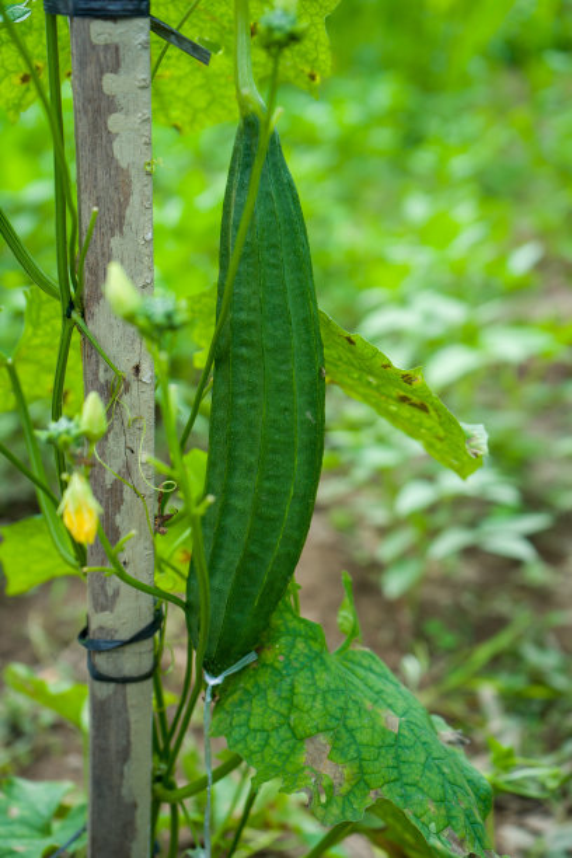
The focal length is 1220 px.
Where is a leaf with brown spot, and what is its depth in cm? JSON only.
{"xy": [348, 738], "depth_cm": 65.2}
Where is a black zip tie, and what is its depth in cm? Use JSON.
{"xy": [117, 645], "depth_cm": 68.7}
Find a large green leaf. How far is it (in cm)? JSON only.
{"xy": [400, 398], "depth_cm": 71.0}
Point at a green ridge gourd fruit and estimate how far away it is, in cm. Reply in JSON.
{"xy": [260, 408], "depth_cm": 63.4}
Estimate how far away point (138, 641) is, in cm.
69.4
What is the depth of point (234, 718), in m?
0.647
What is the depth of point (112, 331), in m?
0.643
